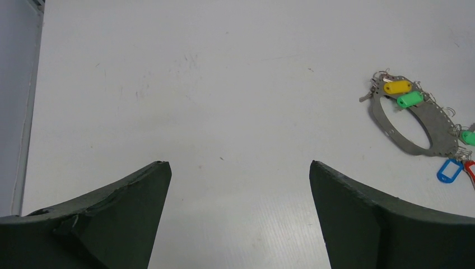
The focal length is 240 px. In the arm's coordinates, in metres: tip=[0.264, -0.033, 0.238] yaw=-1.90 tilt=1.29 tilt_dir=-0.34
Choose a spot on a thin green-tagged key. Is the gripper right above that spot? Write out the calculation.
Thin green-tagged key: pixel (413, 98)
Where the gripper would land: (233, 210)
Gap right in the image ≈ 0.302 m
Gap up in the image ≈ 0.183 m
Image right, in the arm's axes = (cos(yaw), sin(yaw)) = (cos(-1.90), sin(-1.90)) = (-0.323, -0.946)
Image up, in the arm's axes = (-sin(yaw), cos(yaw)) = (0.946, -0.323)
Move = gap right * image right + gap up * image up = 0.302 * (-0.323, -0.946) + 0.183 * (0.946, -0.323) = (0.076, -0.345) m
Goal = tip + move = (0.264, -0.033) + (0.076, -0.345) = (0.340, -0.378) m
Distance to move = sqrt(0.076^2 + (-0.345)^2) = 0.353 m
Lined up (within 0.02 m)? 0.353 >= 0.02, so no
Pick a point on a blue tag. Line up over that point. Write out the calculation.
Blue tag: pixel (452, 167)
Where the gripper would land: (233, 210)
Gap right in the image ≈ 0.339 m
Gap up in the image ≈ 0.064 m
Image right, in the arm's axes = (cos(yaw), sin(yaw)) = (cos(-1.90), sin(-1.90)) = (-0.323, -0.946)
Image up, in the arm's axes = (-sin(yaw), cos(yaw)) = (0.946, -0.323)
Move = gap right * image right + gap up * image up = 0.339 * (-0.323, -0.946) + 0.064 * (0.946, -0.323) = (-0.049, -0.341) m
Goal = tip + move = (0.264, -0.033) + (-0.049, -0.341) = (0.215, -0.374) m
Distance to move = sqrt((-0.049)^2 + (-0.341)^2) = 0.345 m
Lined up to begin with (within 0.02 m)? 0.345 >= 0.02, so no
